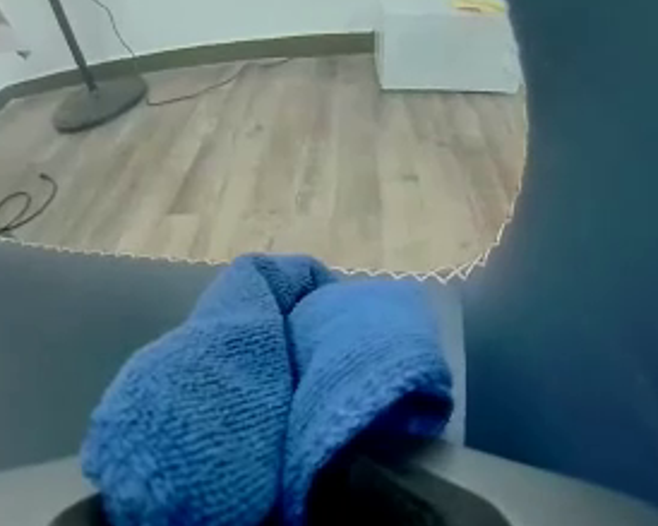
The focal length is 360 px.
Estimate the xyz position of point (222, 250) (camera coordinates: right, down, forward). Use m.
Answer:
(-0.221, -0.024, 0.730)

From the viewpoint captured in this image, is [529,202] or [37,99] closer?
[529,202]

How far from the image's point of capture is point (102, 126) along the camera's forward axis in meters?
1.101

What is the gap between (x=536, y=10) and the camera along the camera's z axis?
0.228ft

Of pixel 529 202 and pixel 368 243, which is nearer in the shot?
pixel 529 202

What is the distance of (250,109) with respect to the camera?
3.559 feet

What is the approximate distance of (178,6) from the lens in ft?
3.798

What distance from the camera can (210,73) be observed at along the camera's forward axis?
128.8 cm

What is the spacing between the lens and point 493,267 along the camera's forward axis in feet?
0.425

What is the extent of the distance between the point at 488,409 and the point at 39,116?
6.048 ft

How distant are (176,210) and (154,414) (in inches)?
32.87

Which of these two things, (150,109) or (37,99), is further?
(37,99)

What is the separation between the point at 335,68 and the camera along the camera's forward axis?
123.5 cm

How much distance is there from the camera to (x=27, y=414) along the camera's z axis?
131mm

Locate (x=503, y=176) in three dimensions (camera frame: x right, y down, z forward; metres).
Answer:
(0.429, -0.205, 0.845)

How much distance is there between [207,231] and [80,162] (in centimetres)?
62.0

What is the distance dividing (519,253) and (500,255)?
1.6 centimetres
